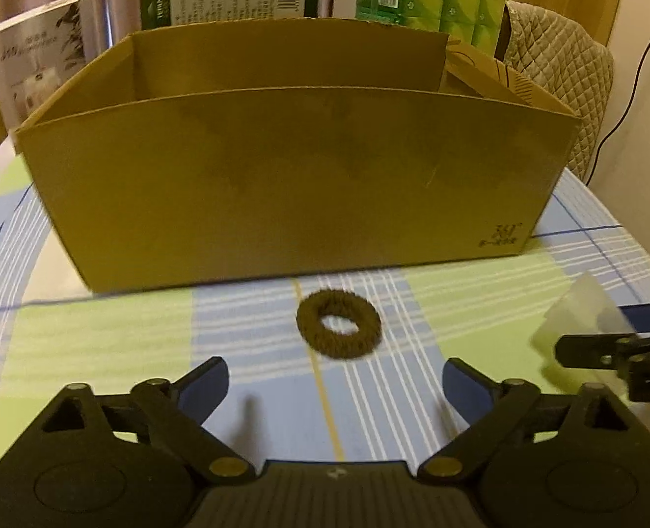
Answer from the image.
how far away is the spot at pixel 225,205 from the cup at pixel 577,313
No need to be exact. Tell me briefly.
Answer: Roughly 21 centimetres in a straight line.
How far off is the open cardboard box at pixel 296,183 from whoever took this picture? No need to be exact. Tell me briefly.
Answer: It's about 19 centimetres away.
Is the spot at pixel 546,282 less than 40 centimetres out from the lens?
Answer: yes
Camera distance of the spot at pixel 550,203? No need to be exact. Tell me briefly.
Answer: Its depth is about 34 centimetres.
Is the spot at pixel 180,268 nearer the camera than the spot at pixel 225,205 is?
Answer: no
